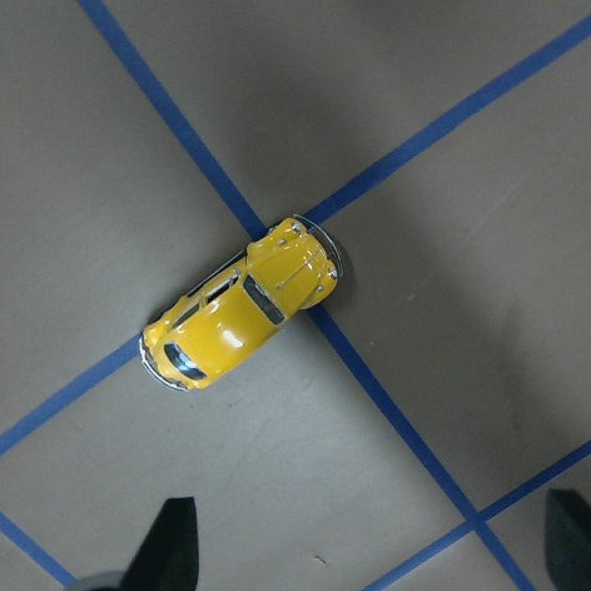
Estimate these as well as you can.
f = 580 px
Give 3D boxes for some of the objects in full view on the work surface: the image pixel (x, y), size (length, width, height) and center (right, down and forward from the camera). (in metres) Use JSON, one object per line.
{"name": "yellow toy car", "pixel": [226, 318], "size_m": [0.121, 0.045, 0.034], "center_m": [-0.031, 0.007, 0.305]}

